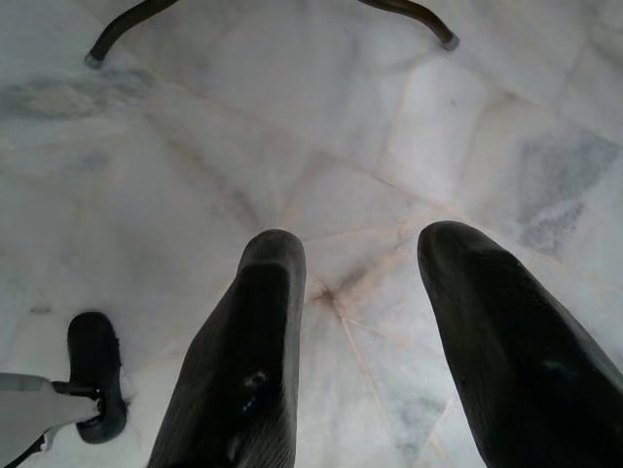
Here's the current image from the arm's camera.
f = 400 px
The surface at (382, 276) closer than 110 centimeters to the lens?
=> Yes.
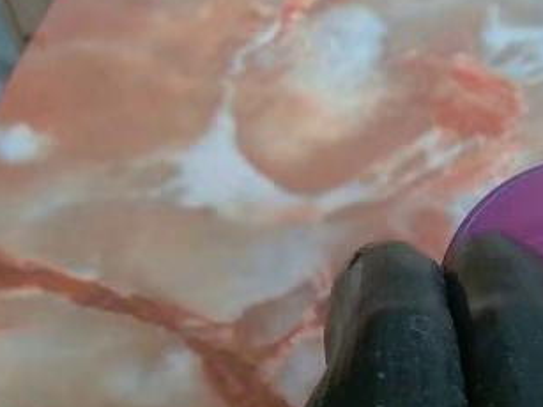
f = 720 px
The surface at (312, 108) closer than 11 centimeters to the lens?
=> No.
